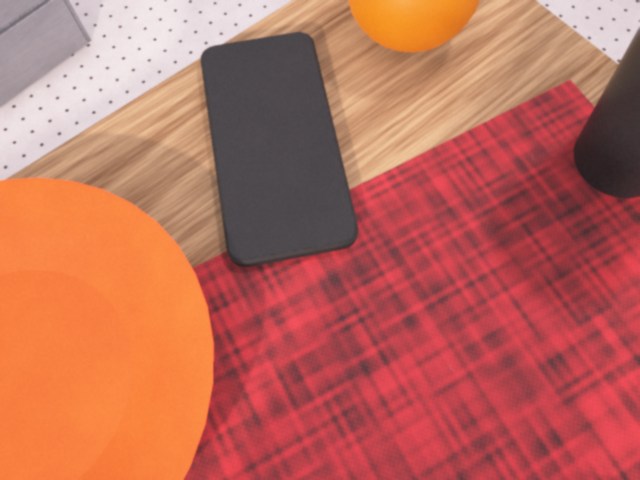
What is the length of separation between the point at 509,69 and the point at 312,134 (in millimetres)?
130

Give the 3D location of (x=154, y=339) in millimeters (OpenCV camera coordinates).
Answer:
(-79, 48, 263)

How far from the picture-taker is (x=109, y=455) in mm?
247

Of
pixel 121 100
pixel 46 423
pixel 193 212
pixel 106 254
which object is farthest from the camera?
pixel 121 100

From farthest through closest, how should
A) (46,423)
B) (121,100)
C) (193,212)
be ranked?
(121,100) → (193,212) → (46,423)

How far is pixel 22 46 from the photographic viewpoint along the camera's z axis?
1213mm

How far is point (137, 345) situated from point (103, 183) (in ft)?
0.322

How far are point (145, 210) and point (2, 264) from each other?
0.076m

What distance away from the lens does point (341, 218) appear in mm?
287

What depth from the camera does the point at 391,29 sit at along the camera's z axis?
299 mm

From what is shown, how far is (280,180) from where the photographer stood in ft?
0.971

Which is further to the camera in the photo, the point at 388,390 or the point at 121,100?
the point at 121,100

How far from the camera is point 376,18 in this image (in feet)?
0.978

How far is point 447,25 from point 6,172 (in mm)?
1197

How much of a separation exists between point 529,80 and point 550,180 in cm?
6.8

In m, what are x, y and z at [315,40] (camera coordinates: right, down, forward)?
(-0.003, -0.125, 0.343)

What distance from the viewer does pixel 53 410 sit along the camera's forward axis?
0.842 feet

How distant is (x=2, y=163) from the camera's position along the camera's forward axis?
1226 millimetres

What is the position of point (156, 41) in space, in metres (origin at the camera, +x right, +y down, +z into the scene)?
(-0.402, -0.489, 1.350)

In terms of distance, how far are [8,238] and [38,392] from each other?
0.267 feet

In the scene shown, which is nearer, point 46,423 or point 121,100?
point 46,423

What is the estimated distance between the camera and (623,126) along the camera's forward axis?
0.828 ft

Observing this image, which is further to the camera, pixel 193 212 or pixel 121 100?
pixel 121 100
